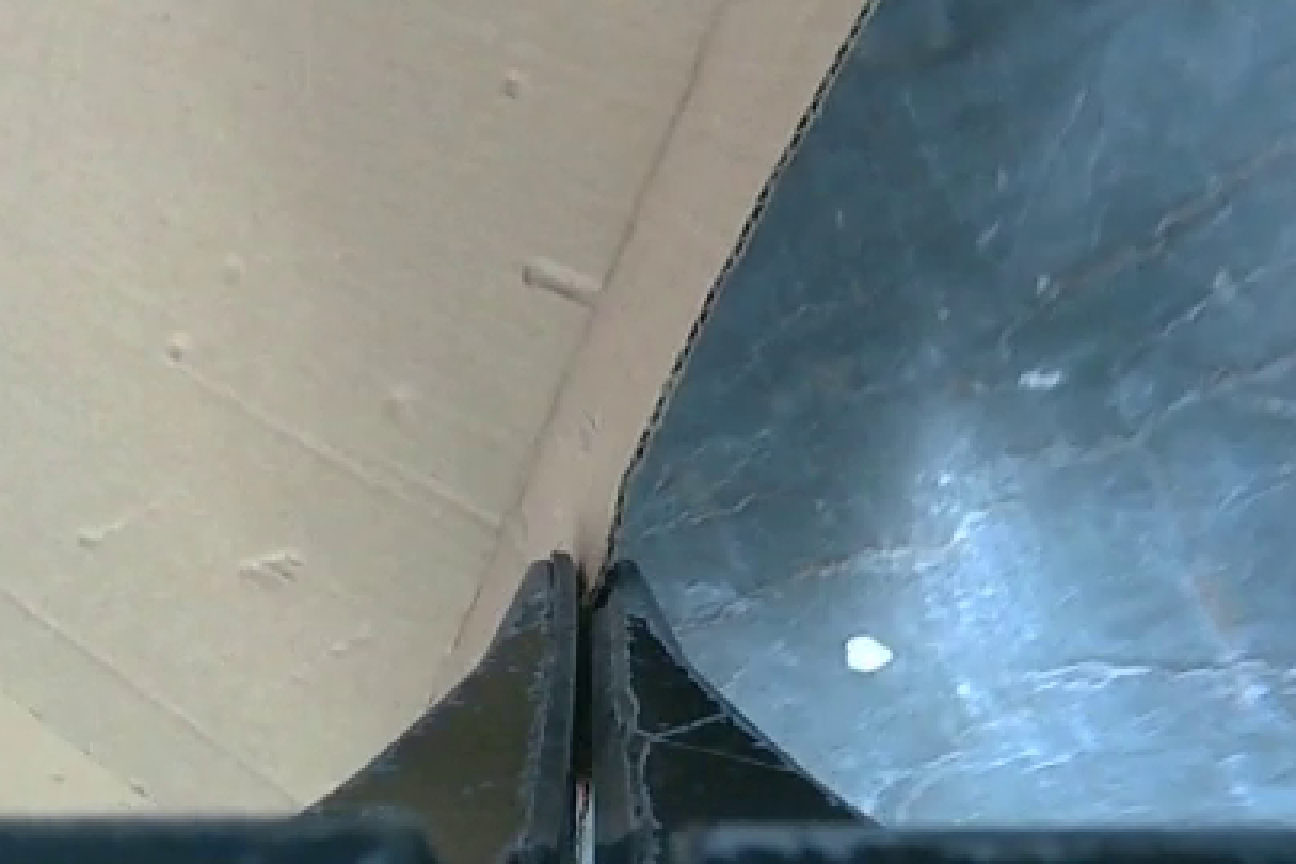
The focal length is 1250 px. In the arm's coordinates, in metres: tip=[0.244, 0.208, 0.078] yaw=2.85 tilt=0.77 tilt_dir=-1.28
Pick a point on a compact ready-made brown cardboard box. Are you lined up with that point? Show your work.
Compact ready-made brown cardboard box: pixel (190, 136)
Where the gripper would land, going straight down: (776, 461)
Gap right in the image ~ -0.096 m
Gap up in the image ~ 0.052 m
Image right, in the arm's axes = (cos(yaw), sin(yaw)) = (cos(2.85), sin(2.85)) = (-0.958, 0.287)
Image up, in the arm's axes = (-sin(yaw), cos(yaw)) = (-0.287, -0.958)
Move = gap right * image right + gap up * image up = -0.096 * (-0.958, 0.287) + 0.052 * (-0.287, -0.958) = (0.077, -0.077) m
Goal = tip + move = (0.244, 0.208) + (0.077, -0.077) = (0.321, 0.131) m
Length of the move = sqrt(0.077**2 + (-0.077)**2) = 0.109 m
Lined up (within 0.02 m)? 0.109 >= 0.02, so no
